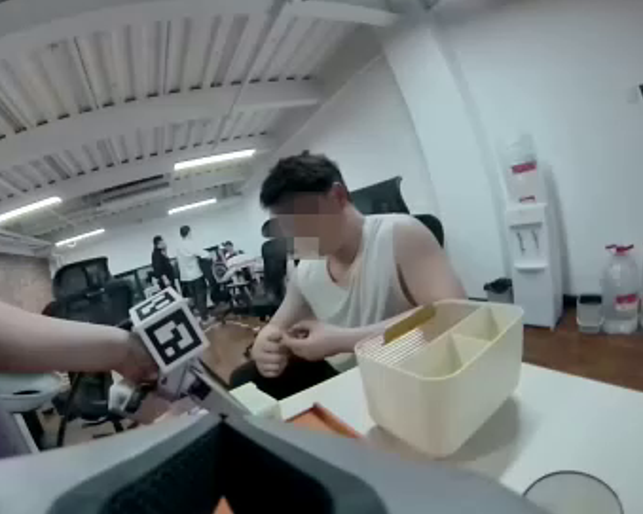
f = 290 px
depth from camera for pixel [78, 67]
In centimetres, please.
178.2 centimetres
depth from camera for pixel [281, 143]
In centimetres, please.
455.2 centimetres
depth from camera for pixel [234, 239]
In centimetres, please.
459.5 centimetres
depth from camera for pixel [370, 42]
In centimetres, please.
277.9 centimetres
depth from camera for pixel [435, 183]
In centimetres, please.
263.2 centimetres
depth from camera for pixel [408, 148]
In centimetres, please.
288.7 centimetres
